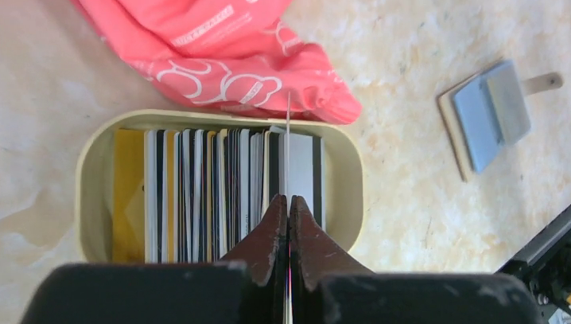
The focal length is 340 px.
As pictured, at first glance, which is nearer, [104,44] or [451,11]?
[104,44]

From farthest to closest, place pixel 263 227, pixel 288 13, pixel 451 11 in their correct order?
pixel 451 11
pixel 288 13
pixel 263 227

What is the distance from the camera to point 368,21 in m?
0.328

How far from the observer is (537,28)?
0.484 m

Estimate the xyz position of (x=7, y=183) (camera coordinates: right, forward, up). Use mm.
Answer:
(-156, 192, -12)

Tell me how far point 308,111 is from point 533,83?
38.1 centimetres

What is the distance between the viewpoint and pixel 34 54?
20.1cm

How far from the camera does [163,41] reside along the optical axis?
206 millimetres

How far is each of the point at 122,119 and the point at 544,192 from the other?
0.542 metres

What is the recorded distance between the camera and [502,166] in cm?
42.7

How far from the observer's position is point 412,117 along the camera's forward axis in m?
0.352

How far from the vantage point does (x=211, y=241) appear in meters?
0.216

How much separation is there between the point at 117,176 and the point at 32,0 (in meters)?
0.114

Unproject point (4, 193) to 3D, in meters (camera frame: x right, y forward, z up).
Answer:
(-0.157, 0.191, -0.017)

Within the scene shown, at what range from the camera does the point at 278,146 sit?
0.234 meters

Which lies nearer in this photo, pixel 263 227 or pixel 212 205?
pixel 263 227

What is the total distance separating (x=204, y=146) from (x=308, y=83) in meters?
0.076

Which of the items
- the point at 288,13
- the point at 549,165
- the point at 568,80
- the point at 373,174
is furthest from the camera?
the point at 568,80

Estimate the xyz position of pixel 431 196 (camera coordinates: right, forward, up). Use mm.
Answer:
(155, 362, -36)

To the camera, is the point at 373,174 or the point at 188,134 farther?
the point at 373,174

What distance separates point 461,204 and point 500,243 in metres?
0.092

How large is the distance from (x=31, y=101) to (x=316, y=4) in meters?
0.227

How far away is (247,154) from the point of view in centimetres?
23.0
